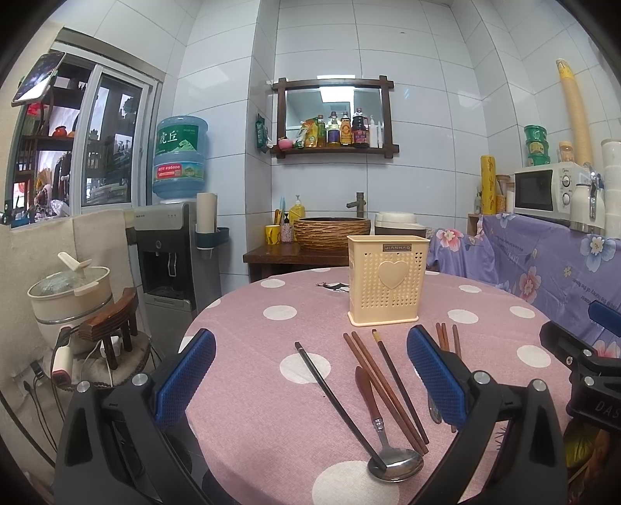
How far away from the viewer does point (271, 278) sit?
0.712m

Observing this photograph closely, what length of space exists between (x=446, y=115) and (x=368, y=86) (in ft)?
1.795

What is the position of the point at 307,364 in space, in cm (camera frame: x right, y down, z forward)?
(-0.5, 14.2, 30.5)

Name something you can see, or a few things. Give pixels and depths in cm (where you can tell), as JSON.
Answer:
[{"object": "water dispenser", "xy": [171, 241]}, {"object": "dark chopstick", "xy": [332, 397], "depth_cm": 23.9}, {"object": "round pink polka-dot table", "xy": [272, 408], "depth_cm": 22.4}, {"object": "cream perforated utensil holder", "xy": [386, 280], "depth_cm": 39.3}, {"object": "wooden-handled spoon", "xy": [394, 464]}, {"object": "basin", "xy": [330, 233], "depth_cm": 102.9}]

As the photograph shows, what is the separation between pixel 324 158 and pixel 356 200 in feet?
1.055

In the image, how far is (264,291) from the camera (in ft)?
1.978

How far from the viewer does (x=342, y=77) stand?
3.982 ft

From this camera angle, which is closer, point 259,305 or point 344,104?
point 259,305

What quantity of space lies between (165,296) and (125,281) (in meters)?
0.215

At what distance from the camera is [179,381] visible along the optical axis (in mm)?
69

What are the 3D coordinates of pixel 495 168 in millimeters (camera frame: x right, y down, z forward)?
(1083, -542, 1007)

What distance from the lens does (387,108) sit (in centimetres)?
120.1

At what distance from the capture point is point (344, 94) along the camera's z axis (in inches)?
49.22

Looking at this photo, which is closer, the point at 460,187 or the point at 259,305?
the point at 259,305

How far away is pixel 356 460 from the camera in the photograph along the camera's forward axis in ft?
0.503

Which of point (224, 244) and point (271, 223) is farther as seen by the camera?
point (271, 223)

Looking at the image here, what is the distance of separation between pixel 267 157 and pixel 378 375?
1.357m

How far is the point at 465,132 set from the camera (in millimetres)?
1171
